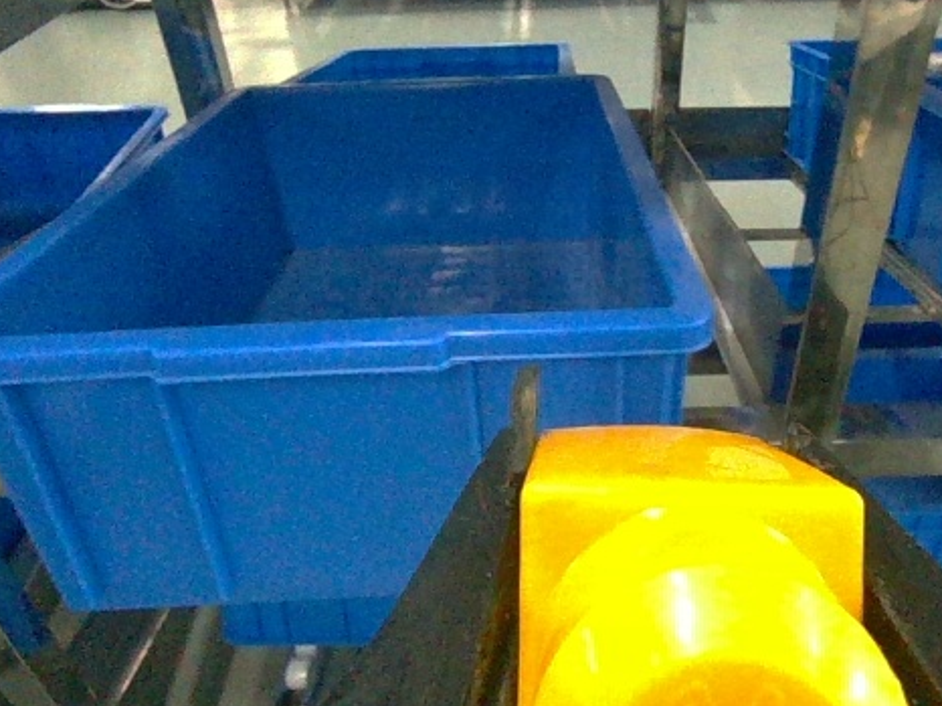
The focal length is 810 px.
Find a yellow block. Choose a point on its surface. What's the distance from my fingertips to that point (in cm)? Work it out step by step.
Where the fingertips would meet: pixel (646, 460), depth ≈ 10.0 cm
Yellow block: pixel (690, 567), depth ≈ 6.7 cm
Forward = object depth − fingertip depth = 6.7 − 10.0 = -3.3 cm
Right of the fingertips ≈ 0.1 cm
Down from the fingertips ≈ 0.1 cm
Distance = √(forward² + right² + down²) = √((-3.3)² + 0.1² + 0.1²) = 3.3 cm
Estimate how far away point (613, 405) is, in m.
0.370
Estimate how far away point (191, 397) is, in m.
0.357
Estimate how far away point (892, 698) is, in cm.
6.0
